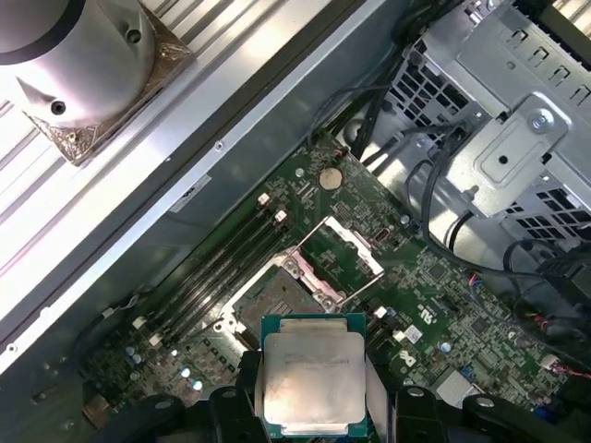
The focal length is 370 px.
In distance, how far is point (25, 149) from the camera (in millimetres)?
356

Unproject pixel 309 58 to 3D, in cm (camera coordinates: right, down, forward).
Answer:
(0.8, -8.2, 17.9)

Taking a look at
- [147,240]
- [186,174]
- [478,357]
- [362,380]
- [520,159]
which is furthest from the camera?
[478,357]

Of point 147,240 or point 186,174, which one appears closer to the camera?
point 186,174

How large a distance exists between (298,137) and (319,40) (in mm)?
134

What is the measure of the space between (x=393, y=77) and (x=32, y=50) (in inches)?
10.67

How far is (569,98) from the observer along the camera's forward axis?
0.797ft

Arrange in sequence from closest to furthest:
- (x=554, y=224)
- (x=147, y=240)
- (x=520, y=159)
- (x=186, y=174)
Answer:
(x=186, y=174)
(x=147, y=240)
(x=520, y=159)
(x=554, y=224)

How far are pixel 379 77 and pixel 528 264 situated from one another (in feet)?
0.711

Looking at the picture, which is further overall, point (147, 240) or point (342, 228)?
point (342, 228)

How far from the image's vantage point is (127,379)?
0.315 meters

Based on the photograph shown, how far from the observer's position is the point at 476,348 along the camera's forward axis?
31.2 cm

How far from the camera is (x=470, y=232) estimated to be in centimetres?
33.2

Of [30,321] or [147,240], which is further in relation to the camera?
[147,240]

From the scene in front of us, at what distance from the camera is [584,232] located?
0.263m

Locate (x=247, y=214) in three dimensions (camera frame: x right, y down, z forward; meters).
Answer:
(-0.039, -0.010, 0.319)

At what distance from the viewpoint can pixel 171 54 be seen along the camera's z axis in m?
0.347

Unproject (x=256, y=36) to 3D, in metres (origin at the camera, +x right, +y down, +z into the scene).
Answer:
(-0.036, -0.186, 0.358)

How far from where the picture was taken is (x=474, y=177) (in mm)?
241

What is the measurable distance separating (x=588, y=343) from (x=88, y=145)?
473 millimetres

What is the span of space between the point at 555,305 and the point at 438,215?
12.0cm

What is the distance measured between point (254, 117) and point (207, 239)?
0.549 feet

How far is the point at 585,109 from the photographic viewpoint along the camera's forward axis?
242 mm
